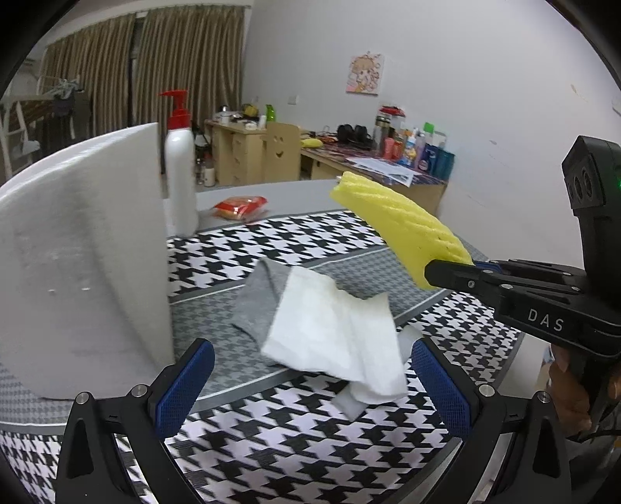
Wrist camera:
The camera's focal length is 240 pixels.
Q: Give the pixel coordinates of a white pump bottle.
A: (181,174)
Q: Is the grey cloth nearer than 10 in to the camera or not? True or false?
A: True
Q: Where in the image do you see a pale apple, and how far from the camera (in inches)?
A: I can't tell, because I don't see any pale apple.
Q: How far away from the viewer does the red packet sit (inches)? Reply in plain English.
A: It's roughly 13.5 in from the lens.
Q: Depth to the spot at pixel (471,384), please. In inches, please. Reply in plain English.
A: Approximately 2.6 in.
